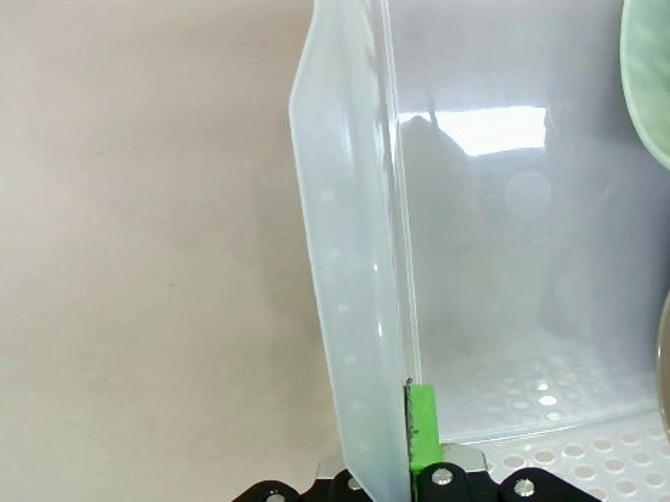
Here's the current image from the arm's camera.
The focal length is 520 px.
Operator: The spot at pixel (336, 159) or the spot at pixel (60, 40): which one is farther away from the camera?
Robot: the spot at pixel (60, 40)
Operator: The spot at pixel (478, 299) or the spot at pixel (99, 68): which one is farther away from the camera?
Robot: the spot at pixel (478, 299)
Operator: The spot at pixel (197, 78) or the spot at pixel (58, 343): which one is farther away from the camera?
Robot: the spot at pixel (58, 343)
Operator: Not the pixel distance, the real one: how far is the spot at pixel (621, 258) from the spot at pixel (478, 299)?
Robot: 0.058 m
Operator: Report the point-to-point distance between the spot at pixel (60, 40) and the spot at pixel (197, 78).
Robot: 0.052 m
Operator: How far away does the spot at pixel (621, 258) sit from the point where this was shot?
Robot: 0.172 m
